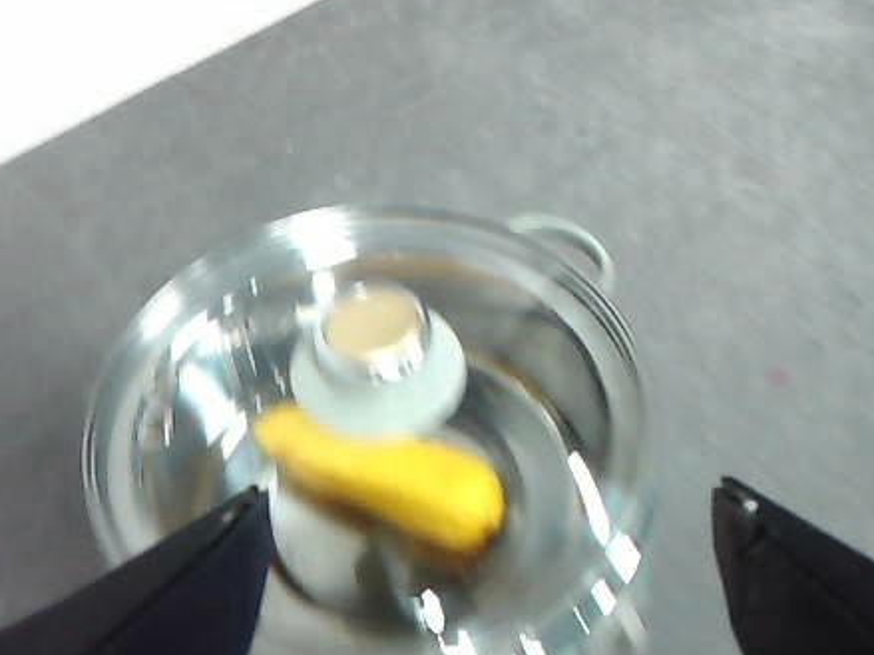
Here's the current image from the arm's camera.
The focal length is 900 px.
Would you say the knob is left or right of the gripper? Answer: left
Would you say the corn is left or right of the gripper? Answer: left
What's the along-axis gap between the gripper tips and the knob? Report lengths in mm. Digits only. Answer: 203
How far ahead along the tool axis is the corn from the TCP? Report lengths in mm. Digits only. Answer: 261
